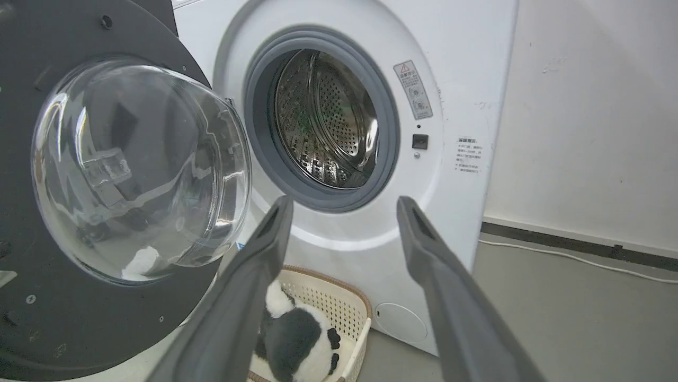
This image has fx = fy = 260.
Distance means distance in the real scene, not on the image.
Straight-line distance, the spot at [362, 325] to the spot at [621, 319]: 63.2 cm.
Straight-line distance, the spot at [311, 294] to the spot at [527, 53]: 83.0 cm.
Relative to the camera, the spot at [348, 251] sits at a depth of 53.2 cm.
The camera is separated from the spot at [587, 14] by 57.2 cm.
The camera is separated from the spot at [621, 319] by 58.1 cm.
Between the spot at [311, 294] and the spot at [362, 325], the object deeper in the scene is the spot at [311, 294].
